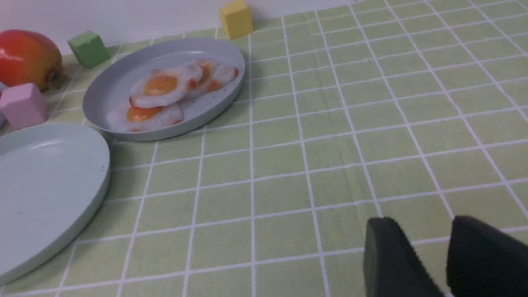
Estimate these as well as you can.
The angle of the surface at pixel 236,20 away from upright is 0 deg.
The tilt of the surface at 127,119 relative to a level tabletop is 6 deg.
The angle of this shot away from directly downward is 48 deg.
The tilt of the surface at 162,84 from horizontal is 4 deg.
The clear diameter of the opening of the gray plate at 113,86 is 17.5 cm.
